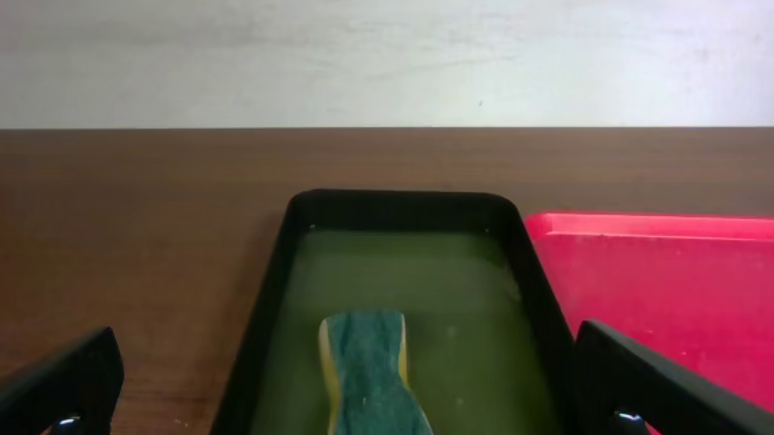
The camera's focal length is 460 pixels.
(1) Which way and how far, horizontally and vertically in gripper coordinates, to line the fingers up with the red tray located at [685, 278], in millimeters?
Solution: right by 259 millimeters, down by 147 millimeters
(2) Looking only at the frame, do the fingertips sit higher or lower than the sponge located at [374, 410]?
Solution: higher
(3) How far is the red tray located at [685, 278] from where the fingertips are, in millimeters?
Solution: approx. 367 millimeters
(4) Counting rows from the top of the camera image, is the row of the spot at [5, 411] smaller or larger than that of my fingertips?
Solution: larger
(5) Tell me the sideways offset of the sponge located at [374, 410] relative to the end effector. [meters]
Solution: right by 0.013 meters
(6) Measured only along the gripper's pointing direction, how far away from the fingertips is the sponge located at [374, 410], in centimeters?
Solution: approx. 8.8 centimeters
